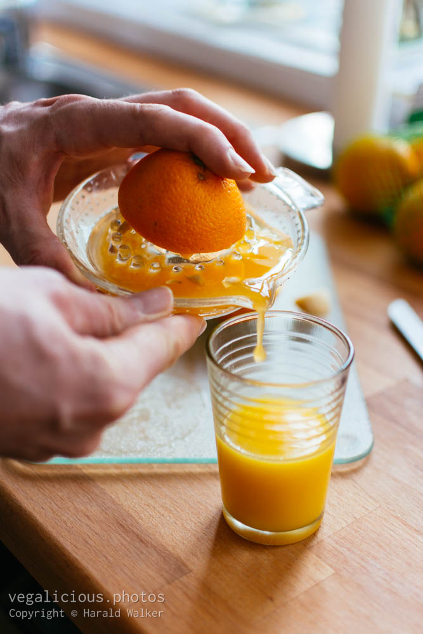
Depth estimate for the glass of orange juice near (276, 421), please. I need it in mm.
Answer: 497 millimeters
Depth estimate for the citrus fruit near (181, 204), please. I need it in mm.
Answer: 523 millimeters
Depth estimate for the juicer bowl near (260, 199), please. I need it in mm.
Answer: 636 millimeters
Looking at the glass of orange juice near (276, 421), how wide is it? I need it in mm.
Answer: 60 millimeters
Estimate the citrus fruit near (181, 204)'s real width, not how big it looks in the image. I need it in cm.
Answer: 6.5 centimeters
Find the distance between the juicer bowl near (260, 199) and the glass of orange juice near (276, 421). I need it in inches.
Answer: 7.2 inches
